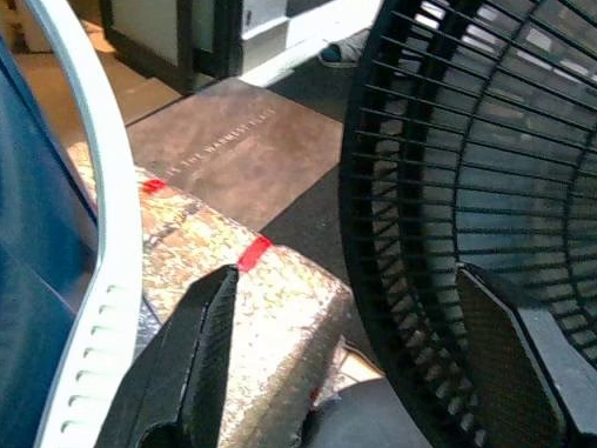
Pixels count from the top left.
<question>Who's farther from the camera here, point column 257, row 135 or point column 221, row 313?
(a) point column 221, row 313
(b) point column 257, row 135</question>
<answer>(b)</answer>
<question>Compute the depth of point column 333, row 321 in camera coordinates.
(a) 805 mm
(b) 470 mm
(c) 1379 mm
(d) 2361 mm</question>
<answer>(b)</answer>
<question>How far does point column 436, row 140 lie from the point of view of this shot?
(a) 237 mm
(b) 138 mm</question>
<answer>(a)</answer>
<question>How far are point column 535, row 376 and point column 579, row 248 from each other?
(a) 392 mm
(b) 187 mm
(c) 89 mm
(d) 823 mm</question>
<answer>(b)</answer>
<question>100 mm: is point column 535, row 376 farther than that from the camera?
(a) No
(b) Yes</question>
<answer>(a)</answer>
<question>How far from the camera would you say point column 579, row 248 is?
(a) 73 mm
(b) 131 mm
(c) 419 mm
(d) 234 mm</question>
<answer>(d)</answer>
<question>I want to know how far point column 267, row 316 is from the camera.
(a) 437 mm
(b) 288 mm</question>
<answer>(a)</answer>
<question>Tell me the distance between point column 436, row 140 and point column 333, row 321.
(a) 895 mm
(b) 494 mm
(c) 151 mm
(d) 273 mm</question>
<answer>(d)</answer>
